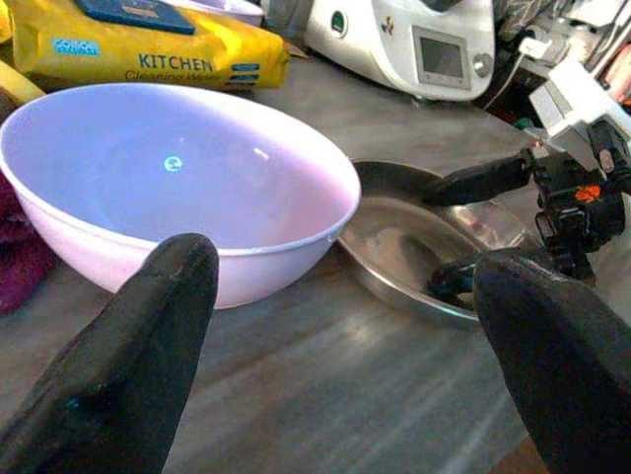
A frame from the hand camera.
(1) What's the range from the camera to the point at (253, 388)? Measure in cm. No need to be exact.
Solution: 16 cm.
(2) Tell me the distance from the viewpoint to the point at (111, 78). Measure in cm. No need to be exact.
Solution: 30 cm.
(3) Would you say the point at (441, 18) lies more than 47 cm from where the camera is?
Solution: Yes.
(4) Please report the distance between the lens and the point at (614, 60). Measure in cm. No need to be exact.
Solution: 77 cm.
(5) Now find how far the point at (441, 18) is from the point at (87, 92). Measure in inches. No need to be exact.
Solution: 23 in.
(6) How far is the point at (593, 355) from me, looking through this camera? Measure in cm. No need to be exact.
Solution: 6 cm.
